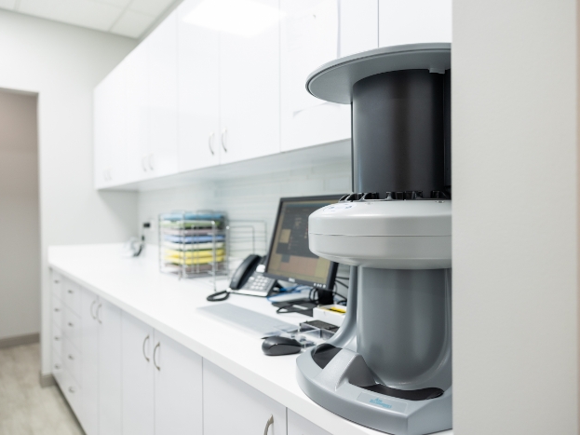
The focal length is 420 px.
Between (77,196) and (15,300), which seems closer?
(77,196)

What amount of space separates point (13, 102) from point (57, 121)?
1.30m

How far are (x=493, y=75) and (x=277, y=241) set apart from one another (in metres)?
1.41

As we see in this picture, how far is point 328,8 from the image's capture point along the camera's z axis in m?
1.25

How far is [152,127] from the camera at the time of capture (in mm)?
2522

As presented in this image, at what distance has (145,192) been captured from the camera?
3771 mm

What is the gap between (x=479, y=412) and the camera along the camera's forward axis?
51cm

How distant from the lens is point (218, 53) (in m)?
1.82

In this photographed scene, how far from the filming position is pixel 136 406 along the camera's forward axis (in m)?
1.68

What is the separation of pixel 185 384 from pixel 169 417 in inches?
7.4

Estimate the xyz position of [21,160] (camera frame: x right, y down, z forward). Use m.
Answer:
(-2.72, -0.58, 4.39)

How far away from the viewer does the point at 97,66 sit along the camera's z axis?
365cm

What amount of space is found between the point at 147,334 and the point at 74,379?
59.1 inches

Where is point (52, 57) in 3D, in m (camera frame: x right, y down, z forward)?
(-1.90, -1.28, 3.46)

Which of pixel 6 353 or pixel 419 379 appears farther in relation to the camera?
pixel 6 353

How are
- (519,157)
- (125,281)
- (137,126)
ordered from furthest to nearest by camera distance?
(137,126), (125,281), (519,157)

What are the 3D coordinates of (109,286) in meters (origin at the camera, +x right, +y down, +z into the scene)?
(-0.87, 0.33, 2.07)

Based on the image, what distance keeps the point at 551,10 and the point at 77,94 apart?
12.5ft

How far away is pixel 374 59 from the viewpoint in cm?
69

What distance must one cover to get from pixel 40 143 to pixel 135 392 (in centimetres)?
254

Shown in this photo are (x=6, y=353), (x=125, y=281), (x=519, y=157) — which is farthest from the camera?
(x=6, y=353)

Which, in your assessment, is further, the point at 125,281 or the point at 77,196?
the point at 77,196

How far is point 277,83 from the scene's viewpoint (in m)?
1.47
